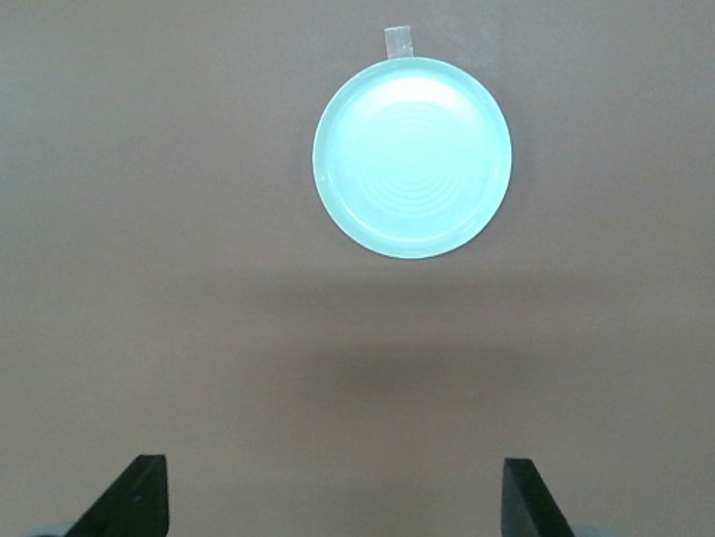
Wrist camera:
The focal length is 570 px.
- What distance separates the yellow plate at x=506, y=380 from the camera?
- There isn't a yellow plate in this view.
- Where in the image do you see the pale green plate, and how far from the camera (in cm)?
- x=413, y=159, 53.4 cm
